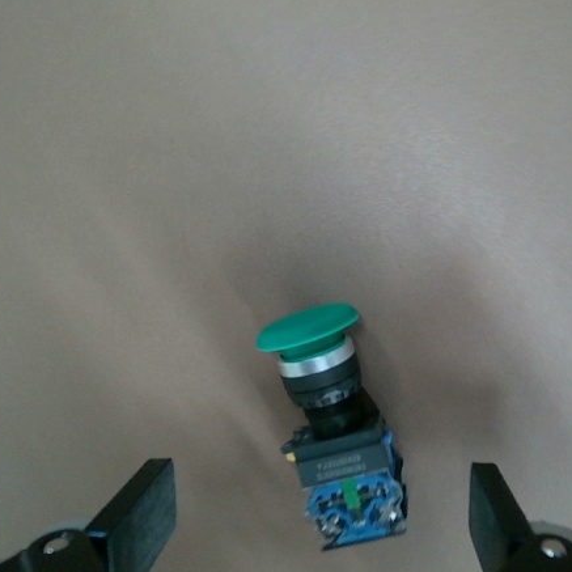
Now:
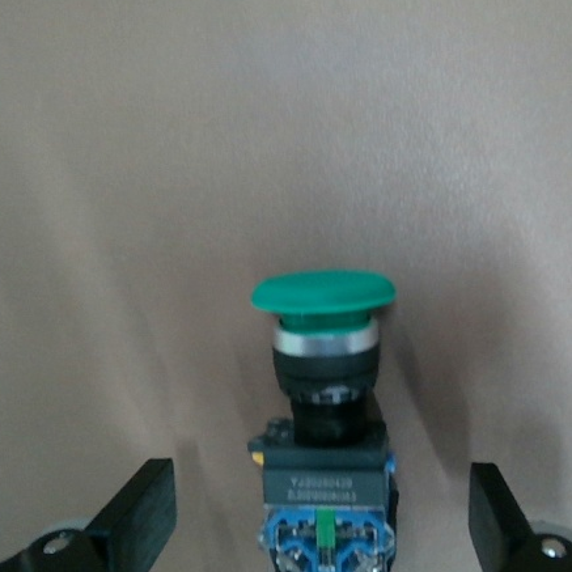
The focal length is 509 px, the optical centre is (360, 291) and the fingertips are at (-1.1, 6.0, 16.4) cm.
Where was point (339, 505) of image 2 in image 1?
[355, 475]
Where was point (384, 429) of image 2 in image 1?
[377, 414]
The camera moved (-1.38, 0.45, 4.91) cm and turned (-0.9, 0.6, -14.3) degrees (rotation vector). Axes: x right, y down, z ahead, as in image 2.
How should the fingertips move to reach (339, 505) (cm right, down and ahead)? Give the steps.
Same point in image 1: (355, 475)
Lens distortion: small
With the camera's turn undone = (355, 475) rotated by (0.9, -0.6, 14.3) degrees = (306, 459)
Disparity in y = 459 - 505 = -46 px
Pixels from centre = 459 - 291 = 168 px
Depth = (focal length * move down - pixels from centre * move ahead) / disparity = (509 * 0.45 - 168 * 4.91) / (-46) = (229.05 - 824.88) / (-46) = -595.83 / (-46) = 13.0 cm
Right of the camera = (x - centre x) * depth / focal length = (339 - 360) * 13.0 / 509 = -0.5 cm
Down from the camera = (y - centre y) * depth / focal length = (505 - 291) * 13.0 / 509 = 5.5 cm
Offset = (right, down, depth) - fingertips = (-0.5, 5.5, 13.0) - (-1.1, 6.0, 16.4) = (0.6, -0.5, -3.4) cm
Between the fingers? maybe
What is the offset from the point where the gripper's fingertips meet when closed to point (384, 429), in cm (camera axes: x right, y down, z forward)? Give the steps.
Same point in image 1: (377, 414)
Lens distortion: small
With the camera's turn undone = (377, 414) rotated by (0.9, -0.6, 14.3) degrees = (342, 405)
Disparity in x = 342 - 384 = -42 px
Pixels from centre = 342 - 360 = -18 px
Depth = (focal length * move right - pixels from centre * move ahead) / disparity = (509 * (-1.38) - (-18) * 4.91) / (-42) = (-702.42 - (-88.38)) / (-42) = -614.04 / (-42) = 14.6 cm
Right of the camera = (x - centre x) * depth / focal length = (384 - 360) * 14.6 / 509 = 0.7 cm
Down from the camera = (y - centre y) * depth / focal length = (429 - 291) * 14.6 / 509 = 4.0 cm
Offset = (right, down, depth) - fingertips = (0.7, 4.0, 14.6) - (-1.1, 6.0, 16.4) = (1.8, -2.0, -1.8) cm
Between the fingers? no
